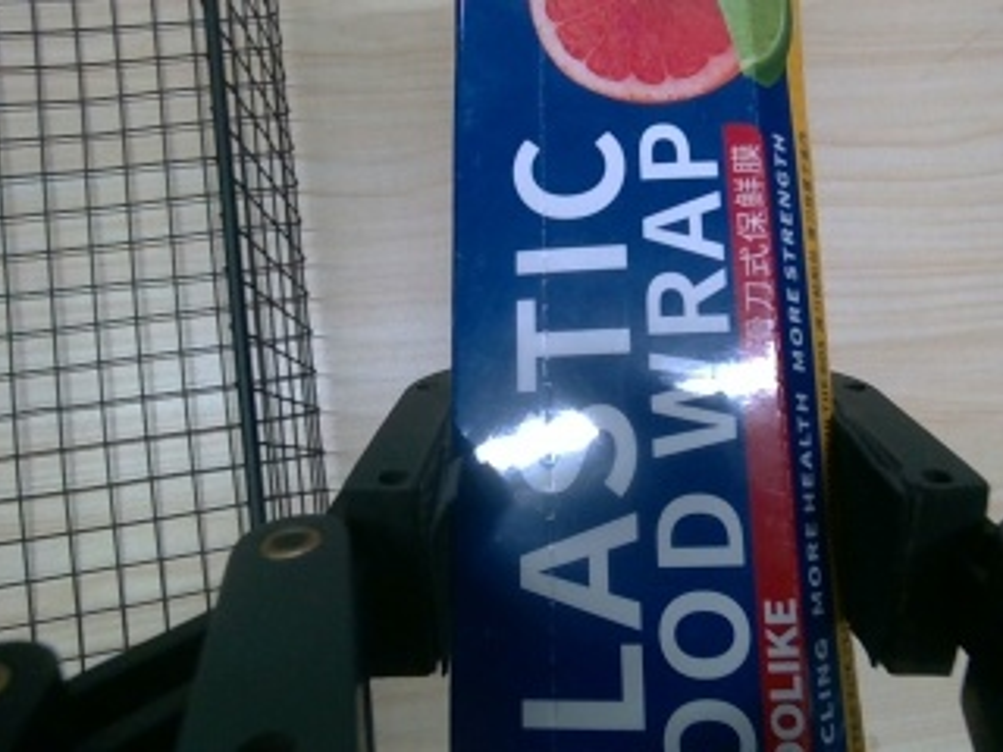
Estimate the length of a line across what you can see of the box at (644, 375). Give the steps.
True size ≈ 4.5 cm
Edges: (454, 379), (814, 372)
Size in pixels = √((814 - 454)² + (379 - 372)²) = 360 px
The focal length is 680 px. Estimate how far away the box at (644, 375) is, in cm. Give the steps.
Distance from the camera = focal length × true size / size in pixels = 680 × 4.5 / 360 = 8.5 cm
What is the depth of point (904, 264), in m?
0.260
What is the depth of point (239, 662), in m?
0.053
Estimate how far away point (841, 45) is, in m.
0.268
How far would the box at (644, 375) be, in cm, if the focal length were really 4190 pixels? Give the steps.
Distance from the camera = focal length × true size / size in pixels = 4190 × 4.5 / 360 = 52.4 cm
